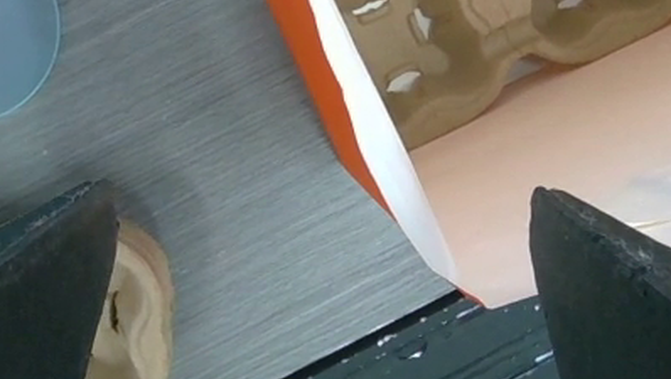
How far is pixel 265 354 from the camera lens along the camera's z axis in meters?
0.440

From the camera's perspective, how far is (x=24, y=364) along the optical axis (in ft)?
0.352

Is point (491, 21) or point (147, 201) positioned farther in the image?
point (147, 201)

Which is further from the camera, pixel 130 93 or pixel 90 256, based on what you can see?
pixel 130 93

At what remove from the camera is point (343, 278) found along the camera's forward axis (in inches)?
17.21

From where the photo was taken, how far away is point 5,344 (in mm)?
101

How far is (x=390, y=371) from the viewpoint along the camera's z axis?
450mm

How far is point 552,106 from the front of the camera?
353 millimetres

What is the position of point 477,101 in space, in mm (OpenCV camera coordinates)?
(77, -48, 394)

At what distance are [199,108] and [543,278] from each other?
0.298 metres

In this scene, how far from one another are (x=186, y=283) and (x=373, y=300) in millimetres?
110

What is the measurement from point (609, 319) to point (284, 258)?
0.329m

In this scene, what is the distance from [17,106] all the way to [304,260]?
18.2cm

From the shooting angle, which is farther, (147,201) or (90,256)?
(147,201)

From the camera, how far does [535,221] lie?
0.147 meters

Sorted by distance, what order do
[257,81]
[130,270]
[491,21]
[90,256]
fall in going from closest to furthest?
[90,256], [130,270], [491,21], [257,81]

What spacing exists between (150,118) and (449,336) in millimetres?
219

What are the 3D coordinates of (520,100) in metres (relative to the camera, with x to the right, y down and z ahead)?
(0.099, -0.048, 0.388)

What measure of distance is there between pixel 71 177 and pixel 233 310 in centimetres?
11.9

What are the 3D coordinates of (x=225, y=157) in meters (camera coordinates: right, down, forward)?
(-0.063, -0.019, 0.416)

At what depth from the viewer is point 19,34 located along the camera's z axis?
0.324 metres

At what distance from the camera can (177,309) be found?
0.429m

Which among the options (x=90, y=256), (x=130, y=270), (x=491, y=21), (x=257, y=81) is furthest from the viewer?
(x=257, y=81)
